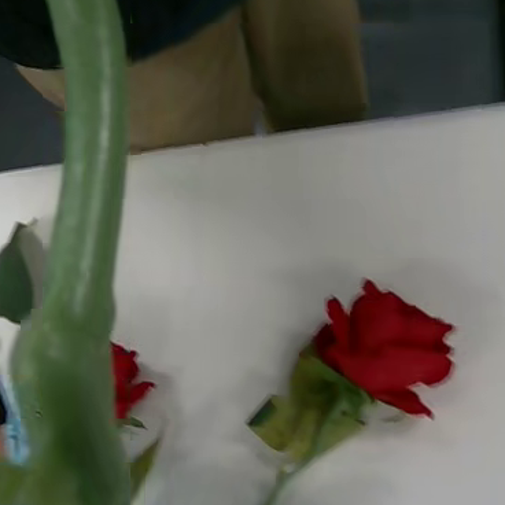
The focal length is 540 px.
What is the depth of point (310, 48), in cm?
61.8
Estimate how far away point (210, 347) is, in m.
0.430
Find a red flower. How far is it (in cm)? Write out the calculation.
Position in the image: (384, 346)
Endpoints: (329, 318), (446, 376)
Apparent size = sqrt((446 - 329)^2 + (376 - 318)^2) = 131 px
True size ≈ 7.6 cm
Depth = focal length * true size / apparent size = 540 * 7.6 / 131 = 31.3 cm
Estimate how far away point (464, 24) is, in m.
1.164
